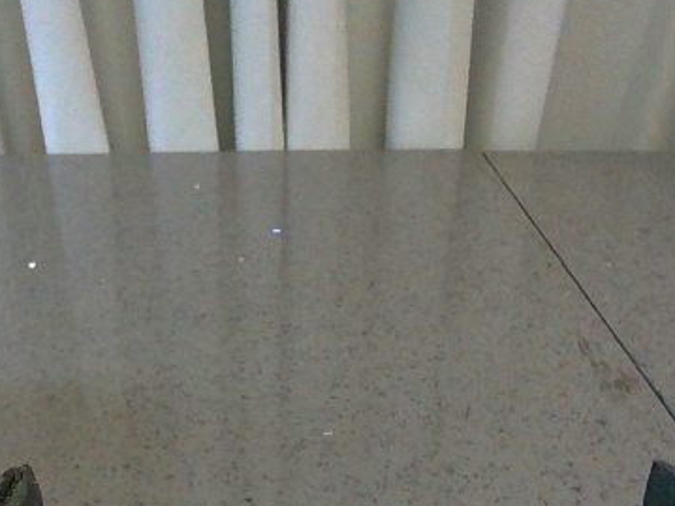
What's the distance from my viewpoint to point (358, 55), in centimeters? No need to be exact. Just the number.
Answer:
69
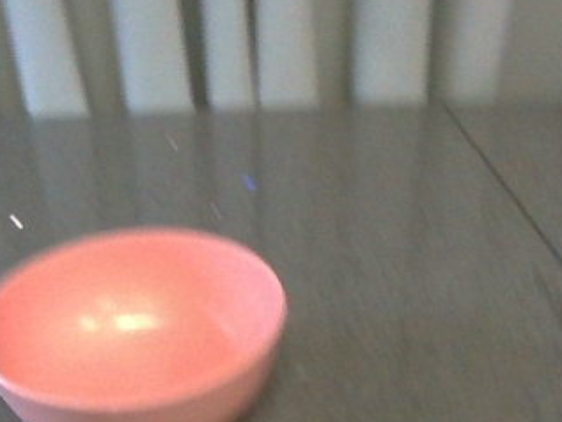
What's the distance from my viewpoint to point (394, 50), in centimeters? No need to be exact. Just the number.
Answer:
69
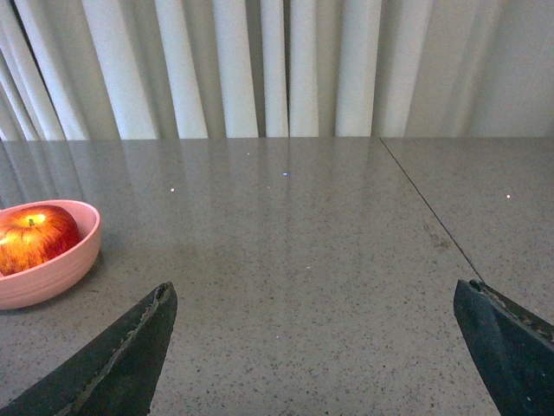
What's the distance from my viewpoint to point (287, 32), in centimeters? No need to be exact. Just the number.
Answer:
61
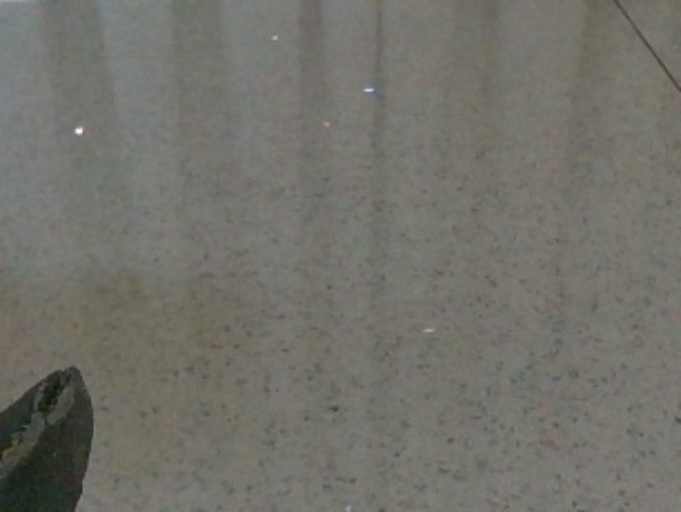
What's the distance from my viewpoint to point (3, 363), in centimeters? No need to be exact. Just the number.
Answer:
34
